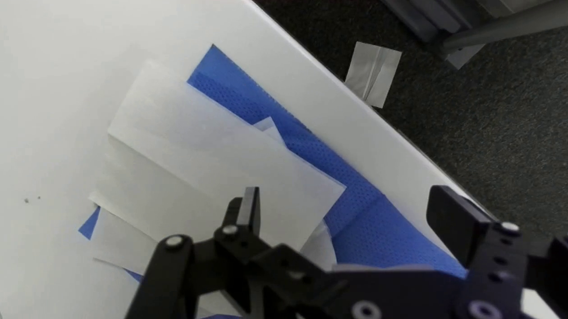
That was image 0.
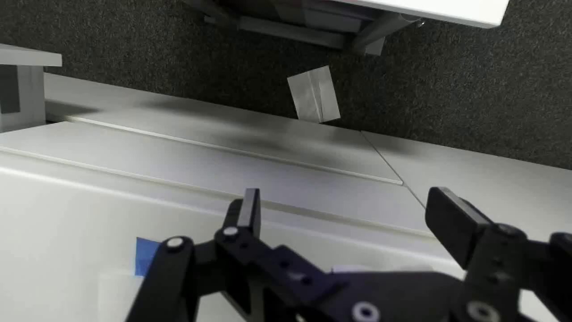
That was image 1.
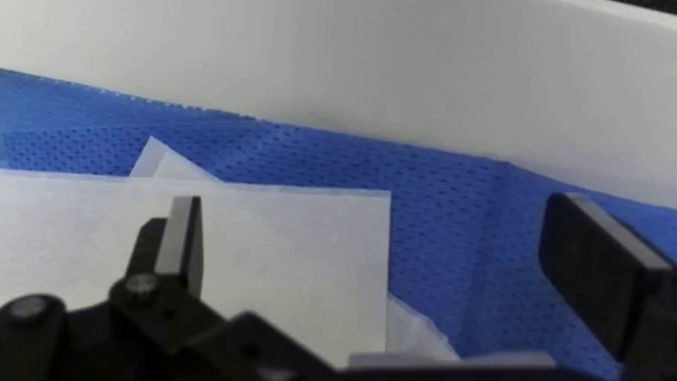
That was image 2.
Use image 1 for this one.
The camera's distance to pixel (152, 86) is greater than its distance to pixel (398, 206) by 0.795 meters.
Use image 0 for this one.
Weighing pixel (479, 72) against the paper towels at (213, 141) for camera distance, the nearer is the paper towels at (213, 141).
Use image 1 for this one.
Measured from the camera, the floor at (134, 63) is 1.171 meters away.
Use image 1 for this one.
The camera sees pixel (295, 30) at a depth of 1.030 meters.
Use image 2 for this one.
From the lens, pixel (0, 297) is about 0.231 meters away.
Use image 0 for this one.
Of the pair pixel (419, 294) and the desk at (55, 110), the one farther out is the desk at (55, 110).
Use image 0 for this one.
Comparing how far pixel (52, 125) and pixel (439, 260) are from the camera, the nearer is pixel (439, 260).
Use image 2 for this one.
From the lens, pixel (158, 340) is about 0.099 meters away.
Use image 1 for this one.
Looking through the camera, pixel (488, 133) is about 1.124 meters away.
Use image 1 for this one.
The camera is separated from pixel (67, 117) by 0.519 meters.
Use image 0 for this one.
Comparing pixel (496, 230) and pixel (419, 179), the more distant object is pixel (419, 179).
